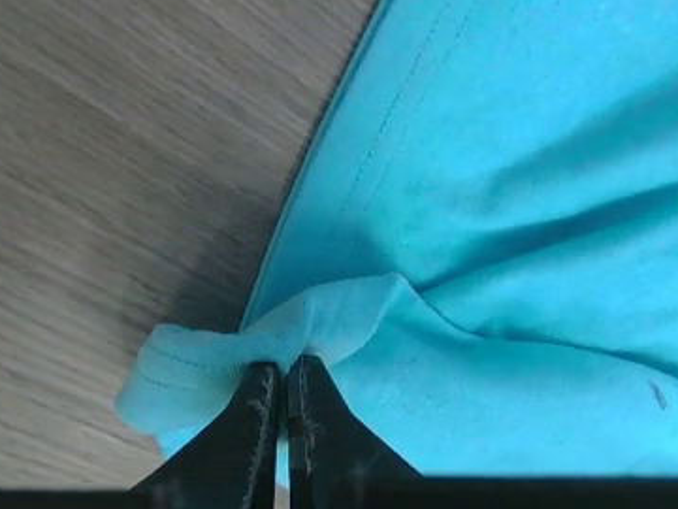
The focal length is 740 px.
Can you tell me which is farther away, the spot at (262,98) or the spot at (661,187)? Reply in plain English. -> Comparing the spot at (661,187) and the spot at (262,98), the more distant object is the spot at (661,187).
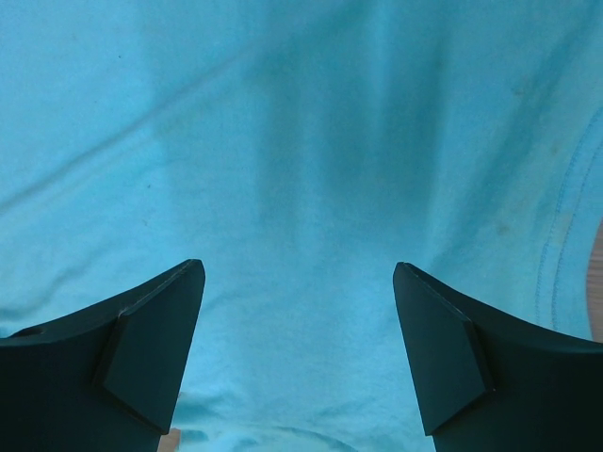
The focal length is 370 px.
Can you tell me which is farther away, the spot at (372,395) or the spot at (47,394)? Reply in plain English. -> Comparing the spot at (47,394) and the spot at (372,395), the more distant object is the spot at (372,395).
